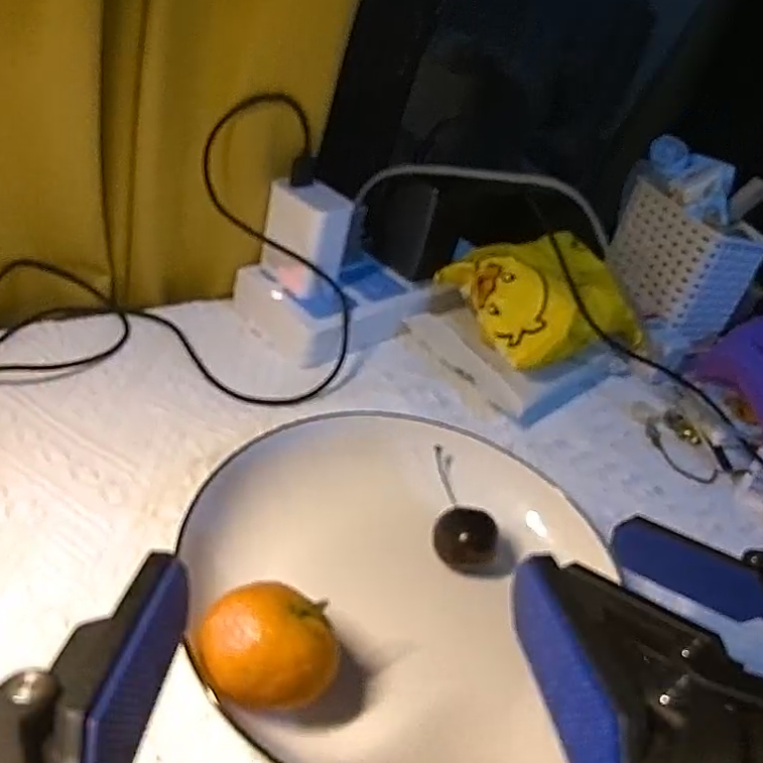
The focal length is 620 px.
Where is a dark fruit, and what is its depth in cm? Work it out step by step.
Location: (464, 535)
Edges: (432, 538), (498, 538)
Size in pixels = 498 − 432 = 66 px
Real size ≈ 2.7 cm
Depth = focal length × real size / size in pixels = 620 × 2.7 / 66 = 25.4 cm
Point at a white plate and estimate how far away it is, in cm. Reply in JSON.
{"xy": [430, 722], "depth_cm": 19.9}
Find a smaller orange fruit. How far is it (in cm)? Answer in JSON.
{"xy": [268, 644], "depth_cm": 17.3}
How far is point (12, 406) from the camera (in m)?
0.270
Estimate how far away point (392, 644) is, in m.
0.221
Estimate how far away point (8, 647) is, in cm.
18.6
